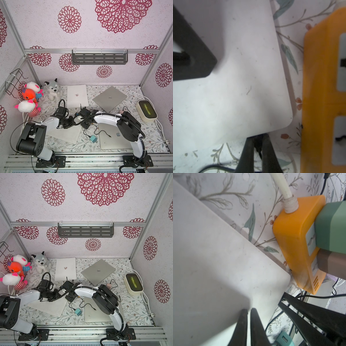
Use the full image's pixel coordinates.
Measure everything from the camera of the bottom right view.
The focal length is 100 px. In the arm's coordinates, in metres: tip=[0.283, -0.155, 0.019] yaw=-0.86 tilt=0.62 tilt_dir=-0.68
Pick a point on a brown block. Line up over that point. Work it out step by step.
Brown block: pixel (341, 265)
Where the gripper would land: (248, 309)
Error right in the picture ≈ 0.100 m
Error up in the picture ≈ 0.035 m
Picture right, in the arm's axes = (cos(yaw), sin(yaw)) = (cos(-0.86), sin(-0.86)) = (0.652, -0.758)
Picture up, in the arm's axes = (-sin(yaw), cos(yaw)) = (0.758, 0.652)
Move = error right × picture right + error up × picture up = 0.100 × (0.652, -0.758) + 0.035 × (0.758, 0.652) = (0.092, -0.053) m
Target = tip + move = (0.283, -0.155) + (0.092, -0.053) = (0.375, -0.208) m
Length of the move = √(0.092² + (-0.053)²) = 0.106 m
Lined up before moving (within 0.02 m)? 0.106 ≥ 0.02, so no
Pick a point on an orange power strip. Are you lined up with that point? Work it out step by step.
Orange power strip: pixel (296, 233)
Where the gripper would land: (248, 309)
Error right in the picture ≈ 0.042 m
Error up in the picture ≈ 0.071 m
Picture right, in the arm's axes = (cos(yaw), sin(yaw)) = (cos(-0.86), sin(-0.86)) = (0.652, -0.758)
Picture up, in the arm's axes = (-sin(yaw), cos(yaw)) = (0.758, 0.652)
Move = error right × picture right + error up × picture up = 0.042 × (0.652, -0.758) + 0.071 × (0.758, 0.652) = (0.081, 0.014) m
Target = tip + move = (0.283, -0.155) + (0.081, 0.014) = (0.364, -0.141) m
Length of the move = √(0.081² + 0.014²) = 0.082 m
Lined up (within 0.02 m)? 0.082 ≥ 0.02, so no
